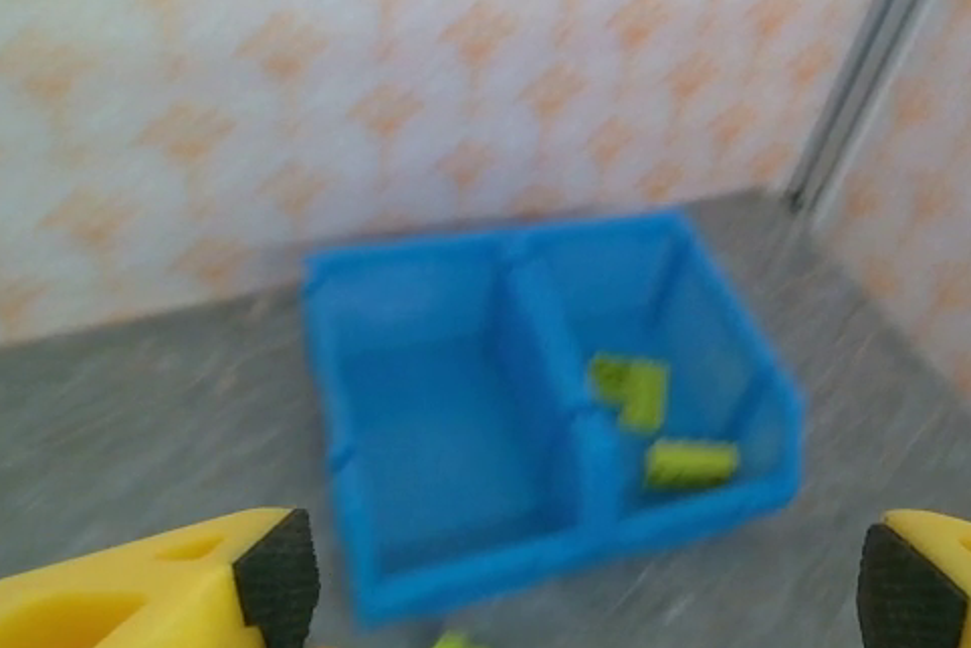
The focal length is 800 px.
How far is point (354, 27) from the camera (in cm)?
55.6
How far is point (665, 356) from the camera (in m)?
0.69
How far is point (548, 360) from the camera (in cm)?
52.6
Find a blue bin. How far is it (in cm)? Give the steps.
Location: (487, 477)
Edges: (327, 440), (777, 365)
Span in pixels = √((777 - 327)² + (440 - 365)²) = 456 px
Physical span ≈ 30.1 cm
Distance from the camera = focal length × physical span / span in pixels = 800 × 30.1 / 456 = 52.8 cm
